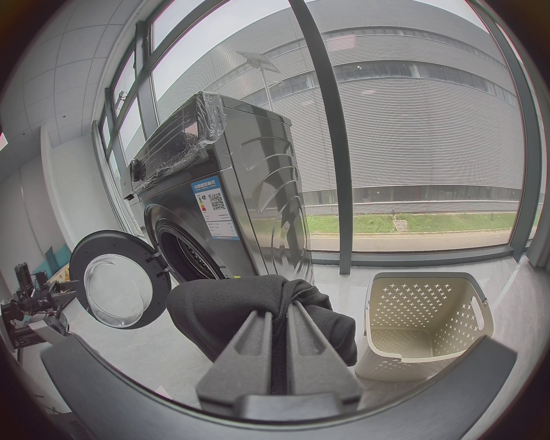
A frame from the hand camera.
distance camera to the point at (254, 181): 26.6cm.
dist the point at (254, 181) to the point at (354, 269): 84.8cm.
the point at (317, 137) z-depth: 65.1cm.
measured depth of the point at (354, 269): 81.9cm.
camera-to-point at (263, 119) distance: 30.0cm.
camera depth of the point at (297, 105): 61.4cm.
